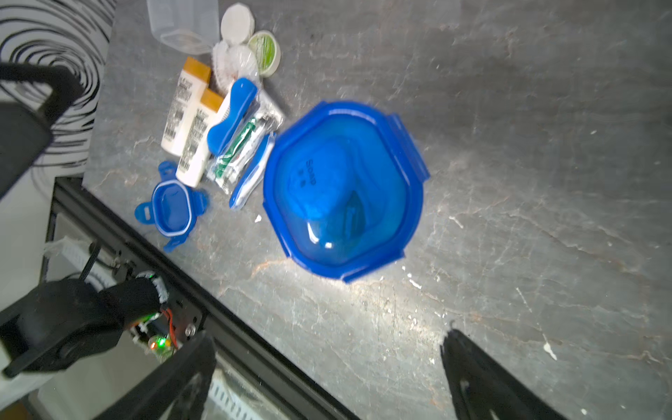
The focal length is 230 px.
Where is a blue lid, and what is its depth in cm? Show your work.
Location: (346, 169)
Edge pixels: (266, 172), (421, 208)
Apparent size = √((421 - 266)² + (208 - 172)²) = 159 px
Actual size ≈ 8.3 cm
Depth = focal length · actual size / apparent size = 230 · 8.3 / 159 = 12.0 cm
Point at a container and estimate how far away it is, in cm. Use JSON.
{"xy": [183, 21], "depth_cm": 26.6}
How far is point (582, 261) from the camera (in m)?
0.203
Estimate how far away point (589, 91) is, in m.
0.193
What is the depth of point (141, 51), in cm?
35.9
